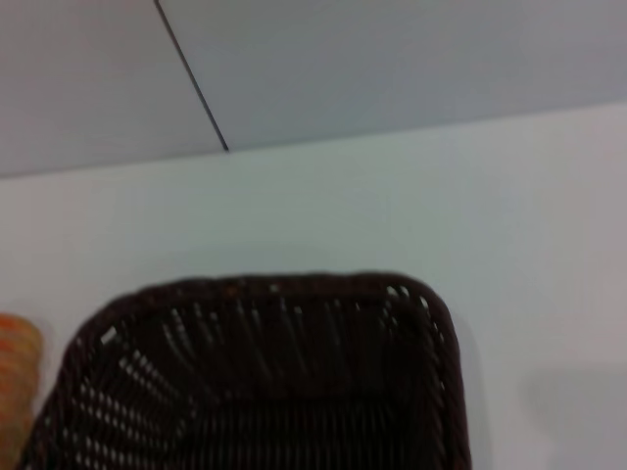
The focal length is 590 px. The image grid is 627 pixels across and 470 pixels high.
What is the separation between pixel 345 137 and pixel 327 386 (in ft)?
0.84

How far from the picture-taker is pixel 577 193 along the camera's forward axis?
495 mm

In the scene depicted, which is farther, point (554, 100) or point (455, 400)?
point (554, 100)

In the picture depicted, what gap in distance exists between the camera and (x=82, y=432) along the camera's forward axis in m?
0.36

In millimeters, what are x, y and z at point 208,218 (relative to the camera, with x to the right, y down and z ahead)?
(-104, -16, 551)

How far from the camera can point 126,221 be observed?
565 millimetres

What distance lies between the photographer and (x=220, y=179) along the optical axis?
0.58 metres

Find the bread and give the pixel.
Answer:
[15,376]

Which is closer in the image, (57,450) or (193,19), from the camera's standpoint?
(57,450)

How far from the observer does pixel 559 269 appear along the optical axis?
45.5 cm

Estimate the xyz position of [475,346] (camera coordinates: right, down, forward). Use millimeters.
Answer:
(113, 80, 432)

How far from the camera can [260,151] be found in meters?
0.60

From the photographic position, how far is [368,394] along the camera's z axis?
42.8 cm

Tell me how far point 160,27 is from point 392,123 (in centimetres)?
22.4

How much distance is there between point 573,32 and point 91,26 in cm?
37.6

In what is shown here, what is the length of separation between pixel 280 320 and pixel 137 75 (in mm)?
259

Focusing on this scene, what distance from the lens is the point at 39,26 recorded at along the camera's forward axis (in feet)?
1.52
